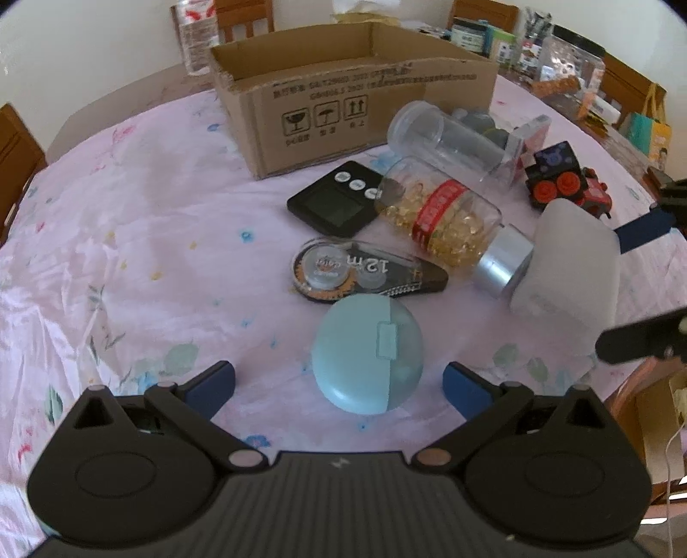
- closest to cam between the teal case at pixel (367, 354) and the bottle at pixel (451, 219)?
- The teal case
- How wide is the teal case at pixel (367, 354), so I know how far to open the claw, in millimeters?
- 50 mm
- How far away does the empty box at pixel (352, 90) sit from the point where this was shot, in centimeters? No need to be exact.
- 20 cm
